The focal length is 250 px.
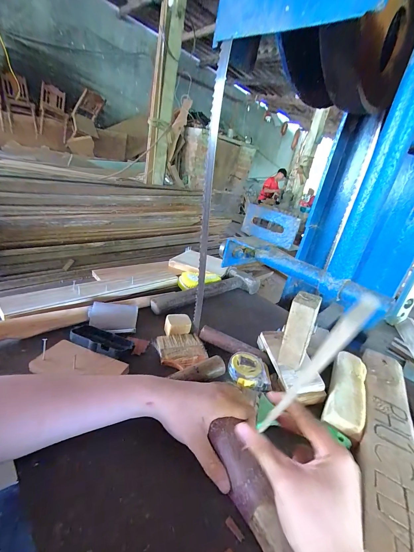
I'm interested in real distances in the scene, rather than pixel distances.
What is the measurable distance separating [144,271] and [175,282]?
0.337 ft

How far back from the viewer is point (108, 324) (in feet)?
1.694

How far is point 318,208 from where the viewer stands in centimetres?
84.0

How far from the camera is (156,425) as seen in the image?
36.6 cm

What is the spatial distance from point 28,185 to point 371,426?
184.0 centimetres

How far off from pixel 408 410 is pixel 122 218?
1.666 metres

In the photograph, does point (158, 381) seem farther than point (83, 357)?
No

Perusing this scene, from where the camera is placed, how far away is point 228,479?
0.290 metres

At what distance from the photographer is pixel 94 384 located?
12.79 inches

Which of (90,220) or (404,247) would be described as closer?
(404,247)

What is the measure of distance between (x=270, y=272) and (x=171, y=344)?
7.180ft

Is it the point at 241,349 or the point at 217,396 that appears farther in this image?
the point at 241,349

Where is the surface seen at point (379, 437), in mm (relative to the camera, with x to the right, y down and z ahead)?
(245, 229, 363)

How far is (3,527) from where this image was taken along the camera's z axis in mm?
374

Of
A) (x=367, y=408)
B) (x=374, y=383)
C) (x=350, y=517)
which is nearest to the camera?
(x=350, y=517)

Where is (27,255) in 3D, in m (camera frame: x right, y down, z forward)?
(-0.964, -0.111, 1.366)

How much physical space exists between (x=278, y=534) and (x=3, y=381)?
1.116 feet

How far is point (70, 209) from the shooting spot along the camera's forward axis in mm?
1573

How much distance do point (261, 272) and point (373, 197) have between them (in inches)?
90.47

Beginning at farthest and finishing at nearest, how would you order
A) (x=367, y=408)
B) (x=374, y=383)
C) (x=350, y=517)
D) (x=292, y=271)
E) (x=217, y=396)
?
(x=374, y=383) > (x=367, y=408) > (x=292, y=271) > (x=217, y=396) > (x=350, y=517)

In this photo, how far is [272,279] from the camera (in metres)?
2.627

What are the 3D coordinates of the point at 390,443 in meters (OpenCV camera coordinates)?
(0.258, 0.234, 0.357)

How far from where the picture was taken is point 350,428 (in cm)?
36.9
